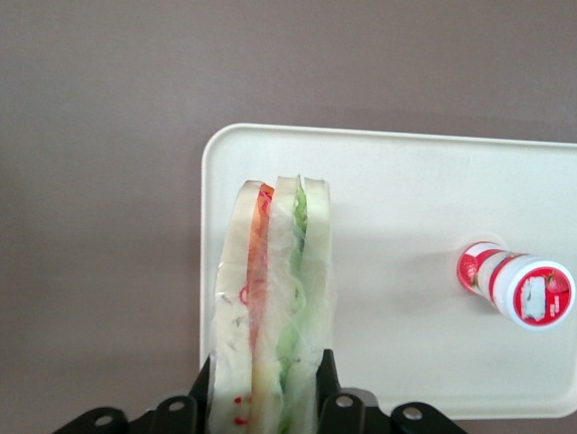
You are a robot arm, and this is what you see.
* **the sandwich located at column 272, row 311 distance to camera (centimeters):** 13.2
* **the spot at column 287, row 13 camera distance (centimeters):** 32.4
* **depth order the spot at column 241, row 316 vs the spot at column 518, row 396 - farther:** spot at column 518, row 396
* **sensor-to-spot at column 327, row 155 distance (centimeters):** 33.5
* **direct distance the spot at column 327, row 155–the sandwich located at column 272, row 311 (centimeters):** 22.4
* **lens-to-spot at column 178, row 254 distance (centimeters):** 34.0
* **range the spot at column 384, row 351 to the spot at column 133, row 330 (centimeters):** 22.9
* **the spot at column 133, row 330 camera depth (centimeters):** 34.5
